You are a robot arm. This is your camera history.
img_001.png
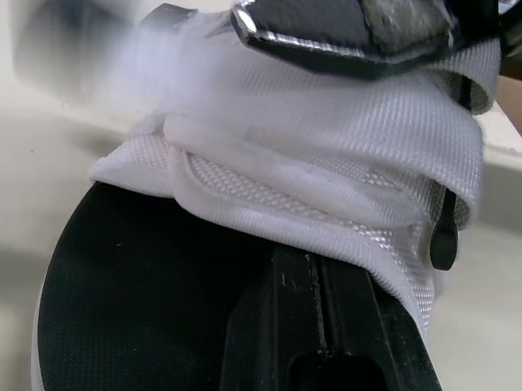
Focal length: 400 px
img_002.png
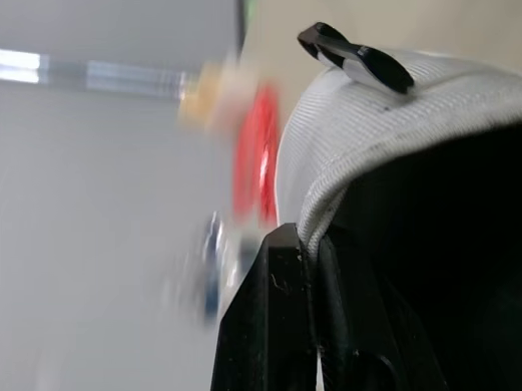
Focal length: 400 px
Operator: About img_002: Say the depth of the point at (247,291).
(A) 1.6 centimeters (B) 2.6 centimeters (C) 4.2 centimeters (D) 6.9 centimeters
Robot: D
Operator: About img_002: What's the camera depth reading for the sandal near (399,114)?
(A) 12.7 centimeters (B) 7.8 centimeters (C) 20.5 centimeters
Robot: B
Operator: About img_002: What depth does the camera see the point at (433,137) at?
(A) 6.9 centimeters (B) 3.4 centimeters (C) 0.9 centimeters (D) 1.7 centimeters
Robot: A
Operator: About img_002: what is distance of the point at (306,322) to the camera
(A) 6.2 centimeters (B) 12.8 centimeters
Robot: A
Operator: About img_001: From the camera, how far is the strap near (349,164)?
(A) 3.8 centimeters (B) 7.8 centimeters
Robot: B
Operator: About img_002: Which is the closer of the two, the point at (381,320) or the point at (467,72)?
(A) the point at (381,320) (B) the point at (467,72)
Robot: A
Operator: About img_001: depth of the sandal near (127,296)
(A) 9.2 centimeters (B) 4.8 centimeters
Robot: A
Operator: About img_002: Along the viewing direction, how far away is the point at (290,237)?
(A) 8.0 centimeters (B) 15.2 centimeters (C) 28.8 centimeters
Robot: A
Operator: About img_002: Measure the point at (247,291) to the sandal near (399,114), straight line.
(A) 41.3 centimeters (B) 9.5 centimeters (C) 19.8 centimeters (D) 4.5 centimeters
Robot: D
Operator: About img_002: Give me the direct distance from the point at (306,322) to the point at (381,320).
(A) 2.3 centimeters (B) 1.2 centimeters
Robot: B
